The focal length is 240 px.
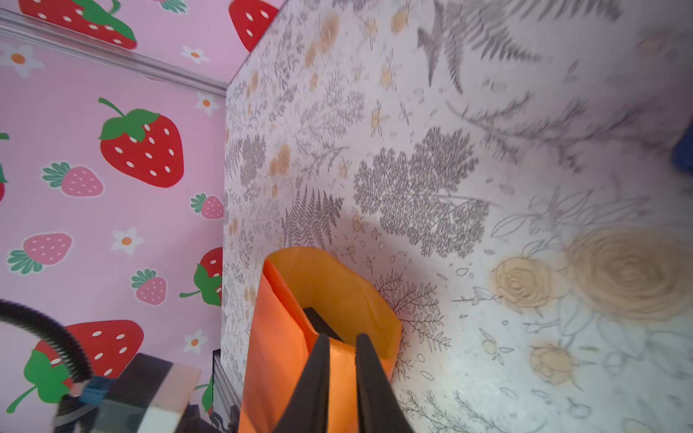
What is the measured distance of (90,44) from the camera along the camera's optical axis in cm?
54.2

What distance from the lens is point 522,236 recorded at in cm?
14.1

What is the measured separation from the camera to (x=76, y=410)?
158 mm

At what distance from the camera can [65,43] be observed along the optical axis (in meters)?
0.522

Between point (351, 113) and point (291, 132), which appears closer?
point (351, 113)

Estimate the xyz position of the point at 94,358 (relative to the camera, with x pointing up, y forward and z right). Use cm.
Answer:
(-31.6, 56.3, -57.7)

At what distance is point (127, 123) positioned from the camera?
0.601 m

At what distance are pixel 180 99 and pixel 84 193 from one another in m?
0.312

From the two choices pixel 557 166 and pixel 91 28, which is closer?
pixel 557 166

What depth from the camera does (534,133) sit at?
13.8 cm

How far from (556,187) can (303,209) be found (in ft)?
0.877

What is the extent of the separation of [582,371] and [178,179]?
80.5cm

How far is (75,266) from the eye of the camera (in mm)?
543

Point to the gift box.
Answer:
(318,323)

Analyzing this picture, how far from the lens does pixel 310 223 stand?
0.321 meters

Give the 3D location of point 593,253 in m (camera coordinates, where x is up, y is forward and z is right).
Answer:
(-0.019, 0.118, 0.123)

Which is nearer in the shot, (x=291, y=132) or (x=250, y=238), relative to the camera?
(x=291, y=132)
